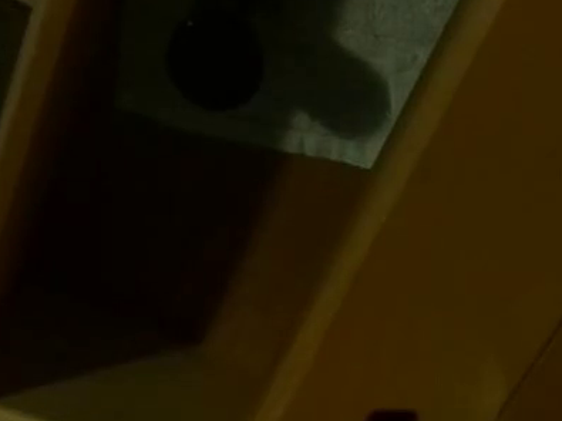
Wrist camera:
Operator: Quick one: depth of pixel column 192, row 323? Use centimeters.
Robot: 71.8 cm
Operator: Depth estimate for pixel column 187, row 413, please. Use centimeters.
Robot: 65.8 cm
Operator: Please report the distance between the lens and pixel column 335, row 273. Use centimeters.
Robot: 41.6 cm
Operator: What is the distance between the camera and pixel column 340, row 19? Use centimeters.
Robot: 60.3 cm
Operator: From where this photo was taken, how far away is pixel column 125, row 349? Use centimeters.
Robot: 69.4 cm
